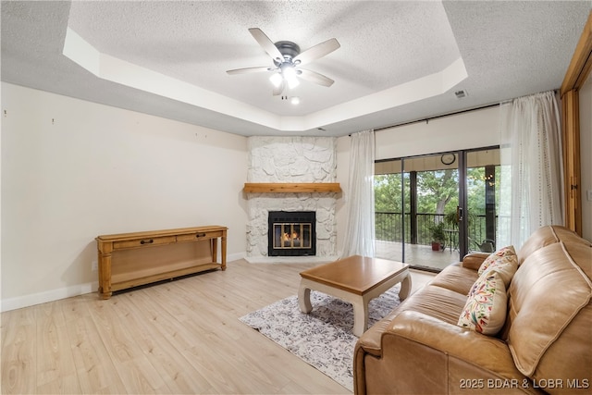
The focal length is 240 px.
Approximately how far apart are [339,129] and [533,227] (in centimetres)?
303

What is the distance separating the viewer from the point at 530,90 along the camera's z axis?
2873 millimetres

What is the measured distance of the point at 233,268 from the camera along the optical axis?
4223 mm

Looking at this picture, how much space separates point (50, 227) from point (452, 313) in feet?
13.8

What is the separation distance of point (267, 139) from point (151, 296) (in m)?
3.30

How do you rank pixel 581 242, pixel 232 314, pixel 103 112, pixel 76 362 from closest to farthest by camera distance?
pixel 581 242 < pixel 76 362 < pixel 232 314 < pixel 103 112

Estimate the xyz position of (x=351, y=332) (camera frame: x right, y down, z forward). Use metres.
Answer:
(0.51, 1.23, 2.22)

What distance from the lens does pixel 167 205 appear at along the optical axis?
3916 mm

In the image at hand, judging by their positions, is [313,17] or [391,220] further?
[391,220]

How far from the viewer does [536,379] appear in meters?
0.81

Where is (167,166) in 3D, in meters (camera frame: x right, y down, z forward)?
(-2.05, -0.50, 3.91)

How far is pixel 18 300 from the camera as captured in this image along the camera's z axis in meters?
2.71

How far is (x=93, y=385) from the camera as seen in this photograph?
1614 millimetres

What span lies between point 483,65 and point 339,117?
1.98 metres

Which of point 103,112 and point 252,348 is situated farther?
point 103,112

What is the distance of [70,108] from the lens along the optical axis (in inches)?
120

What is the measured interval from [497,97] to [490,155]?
799 millimetres

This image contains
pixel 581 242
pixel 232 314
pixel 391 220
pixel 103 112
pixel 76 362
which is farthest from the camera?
pixel 391 220

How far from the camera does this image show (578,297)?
0.82 meters

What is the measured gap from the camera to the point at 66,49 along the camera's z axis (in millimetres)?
2189

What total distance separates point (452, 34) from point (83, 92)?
4.01 m

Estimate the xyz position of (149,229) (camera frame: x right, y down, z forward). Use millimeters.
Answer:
(-2221, 490, 3705)

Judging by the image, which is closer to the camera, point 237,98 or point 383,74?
point 383,74
